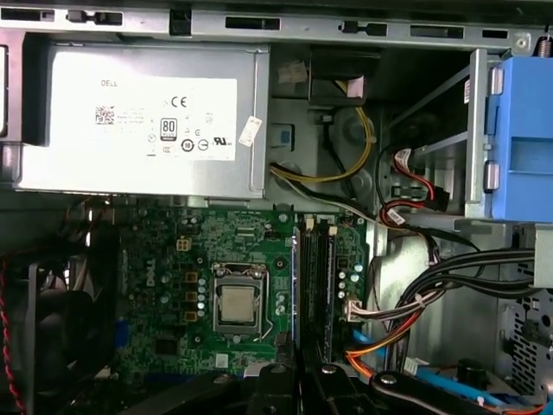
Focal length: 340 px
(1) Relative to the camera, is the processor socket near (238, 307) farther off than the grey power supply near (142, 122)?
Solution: Yep.
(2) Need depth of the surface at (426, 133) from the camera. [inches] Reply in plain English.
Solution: Relative to the camera, the surface at (426, 133) sits at a depth of 9.7 in.
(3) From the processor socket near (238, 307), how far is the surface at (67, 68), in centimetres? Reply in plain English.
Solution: Measured in 3D, the distance from the processor socket near (238, 307) to the surface at (67, 68) is 22.7 cm.
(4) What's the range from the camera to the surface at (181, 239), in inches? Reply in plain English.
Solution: The surface at (181, 239) appears at a camera distance of 12.5 in.
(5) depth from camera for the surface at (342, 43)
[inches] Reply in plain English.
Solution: The camera sees the surface at (342, 43) at a depth of 6.7 in.
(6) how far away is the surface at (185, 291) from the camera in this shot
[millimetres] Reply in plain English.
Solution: The range from the camera to the surface at (185, 291) is 322 mm.
